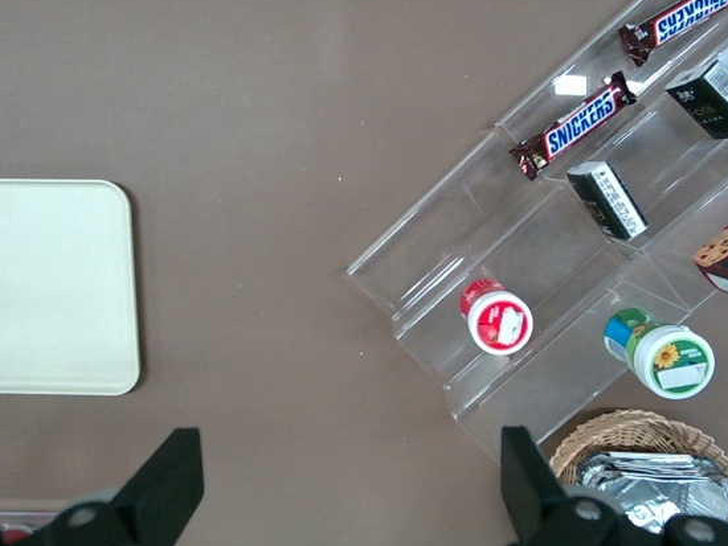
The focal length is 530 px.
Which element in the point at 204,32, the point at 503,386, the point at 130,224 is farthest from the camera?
the point at 130,224

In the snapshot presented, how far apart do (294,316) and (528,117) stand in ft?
1.14

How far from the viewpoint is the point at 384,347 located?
623 millimetres

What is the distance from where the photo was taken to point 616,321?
1.417 feet

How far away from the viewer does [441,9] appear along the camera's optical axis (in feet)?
1.80

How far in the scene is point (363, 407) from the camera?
640 mm

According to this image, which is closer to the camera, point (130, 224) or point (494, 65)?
point (494, 65)

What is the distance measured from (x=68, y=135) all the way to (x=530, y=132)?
515 mm

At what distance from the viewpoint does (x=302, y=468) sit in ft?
2.17

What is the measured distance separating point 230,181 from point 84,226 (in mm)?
178

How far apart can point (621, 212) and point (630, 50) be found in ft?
0.61

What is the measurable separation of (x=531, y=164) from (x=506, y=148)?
74 mm

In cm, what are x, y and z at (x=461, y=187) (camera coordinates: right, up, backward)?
(10.8, 9.6, -57.7)

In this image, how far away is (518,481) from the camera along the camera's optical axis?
0.402 feet

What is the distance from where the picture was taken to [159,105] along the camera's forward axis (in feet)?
1.94

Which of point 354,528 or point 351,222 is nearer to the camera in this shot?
point 351,222

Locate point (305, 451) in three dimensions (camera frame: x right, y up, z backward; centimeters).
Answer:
(-7.1, -21.8, -65.8)

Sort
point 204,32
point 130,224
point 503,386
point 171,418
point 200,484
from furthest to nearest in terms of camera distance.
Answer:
point 171,418
point 130,224
point 204,32
point 503,386
point 200,484

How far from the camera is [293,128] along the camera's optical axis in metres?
0.58

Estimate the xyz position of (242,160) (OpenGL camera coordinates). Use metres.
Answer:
(-0.137, 0.127, -0.595)

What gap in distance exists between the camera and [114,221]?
2.020 feet

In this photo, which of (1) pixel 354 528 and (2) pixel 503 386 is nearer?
(2) pixel 503 386

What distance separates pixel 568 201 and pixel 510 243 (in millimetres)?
80
